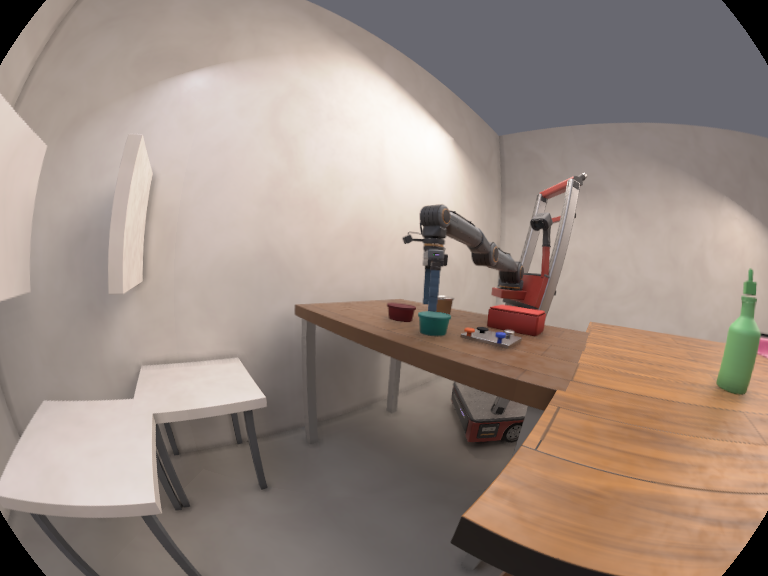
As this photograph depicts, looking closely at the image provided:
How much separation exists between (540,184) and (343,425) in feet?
9.727

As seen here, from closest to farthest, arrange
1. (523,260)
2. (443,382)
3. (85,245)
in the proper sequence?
(85,245)
(523,260)
(443,382)

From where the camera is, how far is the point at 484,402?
142.0cm

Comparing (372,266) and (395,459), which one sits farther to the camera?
(372,266)

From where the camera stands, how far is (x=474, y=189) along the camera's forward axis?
93.67 inches

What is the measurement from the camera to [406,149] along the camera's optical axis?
1.704m

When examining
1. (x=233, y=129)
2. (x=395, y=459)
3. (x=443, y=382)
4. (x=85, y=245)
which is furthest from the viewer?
(x=443, y=382)

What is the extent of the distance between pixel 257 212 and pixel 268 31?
3.600ft

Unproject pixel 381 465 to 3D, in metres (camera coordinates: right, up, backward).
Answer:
(-0.012, -0.863, -1.104)

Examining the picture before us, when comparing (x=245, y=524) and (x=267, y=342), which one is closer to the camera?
(x=245, y=524)

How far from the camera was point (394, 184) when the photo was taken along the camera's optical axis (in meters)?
1.663

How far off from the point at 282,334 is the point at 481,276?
6.730ft

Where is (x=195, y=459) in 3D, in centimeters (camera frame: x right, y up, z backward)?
(-90.7, -82.5, -87.3)

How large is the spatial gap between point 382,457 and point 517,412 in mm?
786

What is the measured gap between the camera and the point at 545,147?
235.1 centimetres

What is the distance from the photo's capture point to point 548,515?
0.142m

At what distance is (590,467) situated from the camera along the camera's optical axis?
188 millimetres

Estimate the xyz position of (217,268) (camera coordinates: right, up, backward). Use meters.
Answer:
(-0.724, 0.085, -1.008)

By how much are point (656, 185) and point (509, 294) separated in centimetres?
222.1

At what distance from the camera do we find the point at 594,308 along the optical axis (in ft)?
6.852

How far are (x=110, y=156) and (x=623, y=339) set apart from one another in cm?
218.0

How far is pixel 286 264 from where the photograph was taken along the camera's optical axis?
1.239 metres
